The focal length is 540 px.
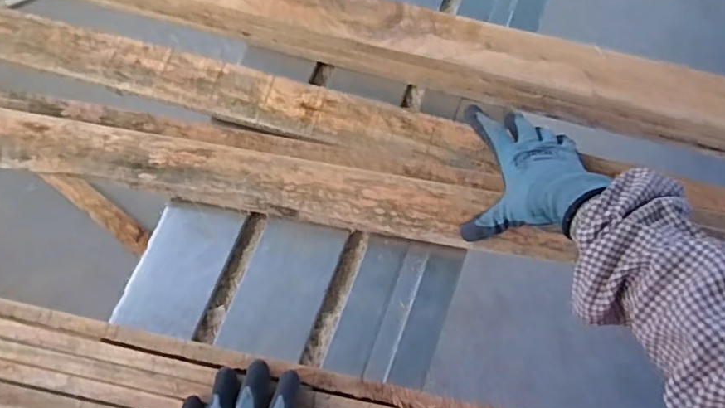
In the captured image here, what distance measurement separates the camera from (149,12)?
66.6 centimetres

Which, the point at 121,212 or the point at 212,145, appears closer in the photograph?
the point at 212,145

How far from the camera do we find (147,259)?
567 mm

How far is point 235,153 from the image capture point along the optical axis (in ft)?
1.83

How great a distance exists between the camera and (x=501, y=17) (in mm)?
642

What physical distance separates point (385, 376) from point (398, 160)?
218mm

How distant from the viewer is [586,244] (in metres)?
0.39

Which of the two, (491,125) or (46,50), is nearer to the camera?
(491,125)

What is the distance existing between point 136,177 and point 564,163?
42.4 centimetres

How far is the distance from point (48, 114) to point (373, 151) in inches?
13.50

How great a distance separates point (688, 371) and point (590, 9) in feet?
5.09

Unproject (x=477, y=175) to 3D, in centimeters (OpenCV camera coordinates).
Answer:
(11.9, -2.8, 55.0)

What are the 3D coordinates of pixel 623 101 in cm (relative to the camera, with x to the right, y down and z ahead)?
(26.9, -10.4, 54.8)

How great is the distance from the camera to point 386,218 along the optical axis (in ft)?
1.78

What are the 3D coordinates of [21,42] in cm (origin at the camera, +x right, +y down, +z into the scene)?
(-37.2, -17.4, 64.3)

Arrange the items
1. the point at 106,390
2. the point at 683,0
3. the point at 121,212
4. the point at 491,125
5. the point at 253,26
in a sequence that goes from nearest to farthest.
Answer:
the point at 106,390 < the point at 491,125 < the point at 253,26 < the point at 121,212 < the point at 683,0

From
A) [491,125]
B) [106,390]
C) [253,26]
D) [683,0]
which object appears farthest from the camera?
[683,0]

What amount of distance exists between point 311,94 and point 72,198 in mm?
1027

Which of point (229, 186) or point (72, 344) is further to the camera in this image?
point (229, 186)

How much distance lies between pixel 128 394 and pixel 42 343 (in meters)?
0.09

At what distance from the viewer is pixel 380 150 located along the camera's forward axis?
580 millimetres

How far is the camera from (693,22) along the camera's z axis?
5.103ft

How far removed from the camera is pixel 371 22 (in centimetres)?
60.0
